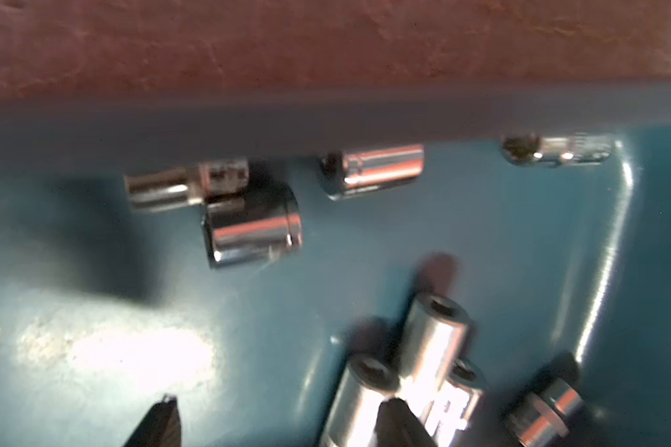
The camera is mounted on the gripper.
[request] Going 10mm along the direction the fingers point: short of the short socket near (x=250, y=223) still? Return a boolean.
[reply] true
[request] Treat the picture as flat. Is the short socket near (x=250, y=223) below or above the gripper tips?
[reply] above
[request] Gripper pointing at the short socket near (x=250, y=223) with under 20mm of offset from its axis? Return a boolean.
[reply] false
